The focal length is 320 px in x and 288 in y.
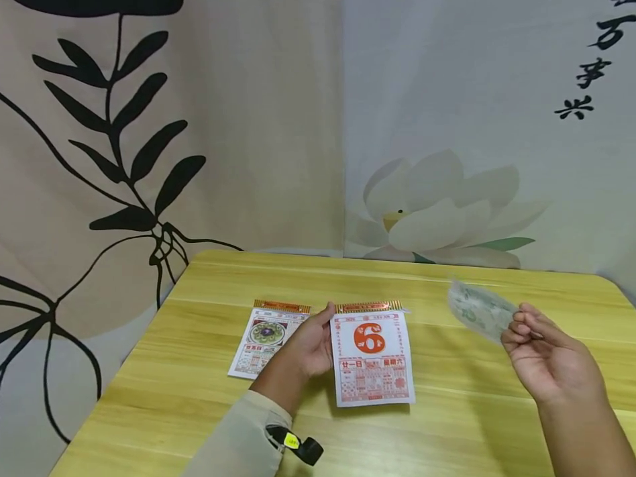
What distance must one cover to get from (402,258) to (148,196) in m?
0.604

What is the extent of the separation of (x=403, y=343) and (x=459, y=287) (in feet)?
0.490

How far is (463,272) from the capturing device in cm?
74.3

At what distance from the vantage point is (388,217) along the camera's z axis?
732mm

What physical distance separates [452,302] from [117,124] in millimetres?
678

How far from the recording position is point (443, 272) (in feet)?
2.445

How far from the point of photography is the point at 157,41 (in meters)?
0.516

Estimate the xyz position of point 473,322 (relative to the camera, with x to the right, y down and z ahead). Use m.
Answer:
(0.262, 0.157, 0.561)

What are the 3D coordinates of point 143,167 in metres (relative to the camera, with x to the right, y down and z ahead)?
(-0.338, -0.153, 0.604)

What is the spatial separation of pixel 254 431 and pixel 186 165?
0.556 metres

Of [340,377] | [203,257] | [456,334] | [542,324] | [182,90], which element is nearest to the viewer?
[542,324]

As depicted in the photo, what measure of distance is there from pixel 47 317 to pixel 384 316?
1.637 ft

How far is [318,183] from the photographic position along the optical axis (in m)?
0.674

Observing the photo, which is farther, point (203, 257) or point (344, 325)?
point (203, 257)

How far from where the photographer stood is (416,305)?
70.6cm

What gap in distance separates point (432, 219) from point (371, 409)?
43.8 centimetres

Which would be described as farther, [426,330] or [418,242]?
[418,242]

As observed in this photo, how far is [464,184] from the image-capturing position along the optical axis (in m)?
0.651

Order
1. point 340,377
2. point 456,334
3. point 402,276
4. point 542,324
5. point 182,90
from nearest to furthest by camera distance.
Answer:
1. point 542,324
2. point 340,377
3. point 182,90
4. point 456,334
5. point 402,276

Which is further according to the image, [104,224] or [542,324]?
[104,224]

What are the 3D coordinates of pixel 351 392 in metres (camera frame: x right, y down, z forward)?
(0.052, 0.262, 0.498)

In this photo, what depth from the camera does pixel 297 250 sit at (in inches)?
32.65

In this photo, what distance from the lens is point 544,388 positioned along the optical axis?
0.391 m
